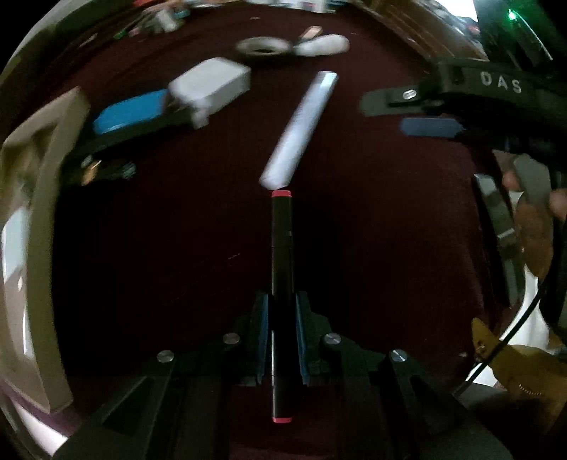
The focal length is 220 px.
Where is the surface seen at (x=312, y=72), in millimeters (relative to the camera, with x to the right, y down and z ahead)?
(35, -183, 187)

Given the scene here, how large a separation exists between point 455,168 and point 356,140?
145mm

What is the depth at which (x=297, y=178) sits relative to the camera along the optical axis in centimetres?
15.6

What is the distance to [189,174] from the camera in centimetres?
14.5

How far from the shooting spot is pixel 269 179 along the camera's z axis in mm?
149

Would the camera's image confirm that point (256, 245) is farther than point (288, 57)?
No

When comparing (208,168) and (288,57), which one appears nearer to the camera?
(208,168)

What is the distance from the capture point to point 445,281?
0.520 feet

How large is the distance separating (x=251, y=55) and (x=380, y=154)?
0.16m

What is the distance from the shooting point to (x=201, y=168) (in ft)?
0.48

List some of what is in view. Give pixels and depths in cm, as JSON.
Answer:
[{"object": "black marker", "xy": [282, 248], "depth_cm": 12.0}]

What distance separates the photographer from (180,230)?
13.6 centimetres

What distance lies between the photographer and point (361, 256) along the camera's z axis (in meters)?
0.15

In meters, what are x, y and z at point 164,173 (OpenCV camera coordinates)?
(-0.087, -0.048, 0.142)

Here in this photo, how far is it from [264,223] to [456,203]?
209 mm

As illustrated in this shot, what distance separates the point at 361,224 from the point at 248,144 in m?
0.11

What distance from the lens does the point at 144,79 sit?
6.25 inches

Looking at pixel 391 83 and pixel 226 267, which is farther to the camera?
pixel 391 83
